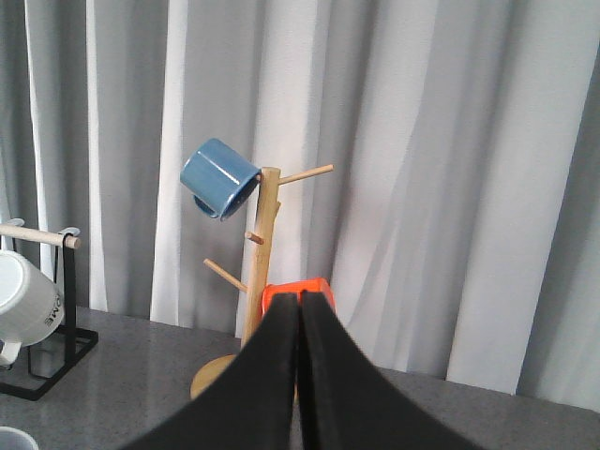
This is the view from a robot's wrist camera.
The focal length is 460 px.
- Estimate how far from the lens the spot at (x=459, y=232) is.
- 0.626 m
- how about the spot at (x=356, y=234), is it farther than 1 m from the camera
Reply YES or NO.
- NO
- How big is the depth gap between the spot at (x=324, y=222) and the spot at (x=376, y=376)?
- 0.581 m
